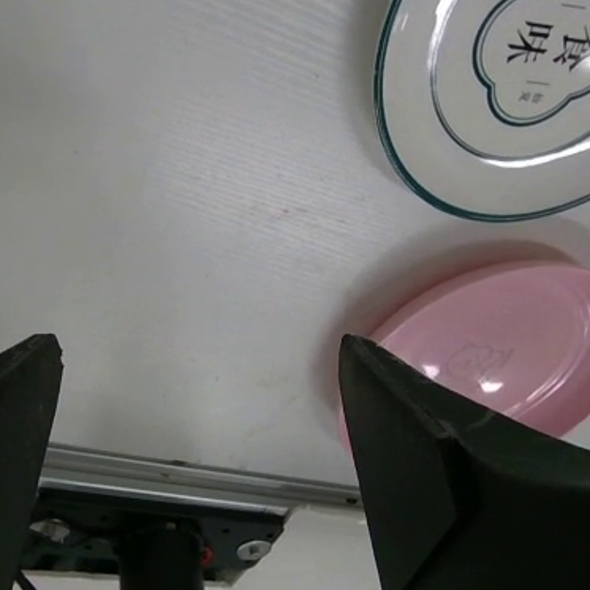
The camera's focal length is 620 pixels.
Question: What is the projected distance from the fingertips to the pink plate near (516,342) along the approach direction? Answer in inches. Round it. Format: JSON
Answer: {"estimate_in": 6}

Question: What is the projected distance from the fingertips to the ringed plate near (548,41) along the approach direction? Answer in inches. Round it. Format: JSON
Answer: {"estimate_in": 7}

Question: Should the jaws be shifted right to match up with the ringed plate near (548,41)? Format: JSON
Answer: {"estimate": true}

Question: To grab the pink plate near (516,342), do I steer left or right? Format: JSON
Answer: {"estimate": "right"}

